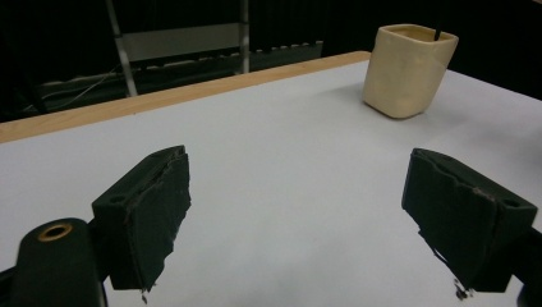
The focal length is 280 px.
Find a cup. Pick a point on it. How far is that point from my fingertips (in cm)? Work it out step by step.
Where the fingertips would meet: pixel (294, 172), depth ~ 11.4 cm
Cup: pixel (409, 70), depth ~ 35.3 cm
Ahead = object depth - fingertip depth = 35.3 - 11.4 = 23.9 cm
Right of the fingertips ~ 16.7 cm
Down from the fingertips ~ -11.3 cm
Straight-line distance = sqrt(ahead**2 + right**2 + down**2) = sqrt(23.9**2 + 16.7**2 + (-11.3)**2) = 31.3 cm
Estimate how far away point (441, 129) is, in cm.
38.6
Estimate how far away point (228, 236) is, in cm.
23.0
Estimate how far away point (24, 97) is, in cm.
135.6
